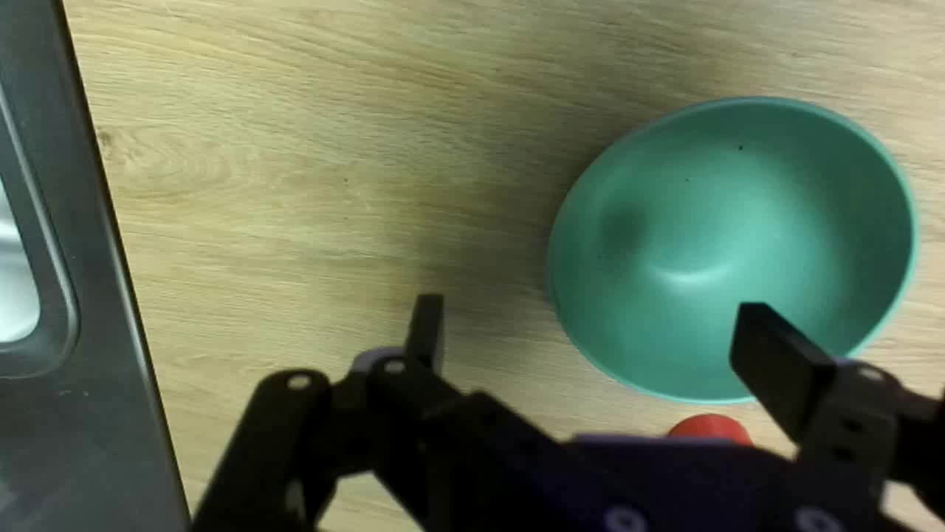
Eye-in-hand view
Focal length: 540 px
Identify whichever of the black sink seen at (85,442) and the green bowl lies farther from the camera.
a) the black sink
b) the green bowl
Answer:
a) the black sink
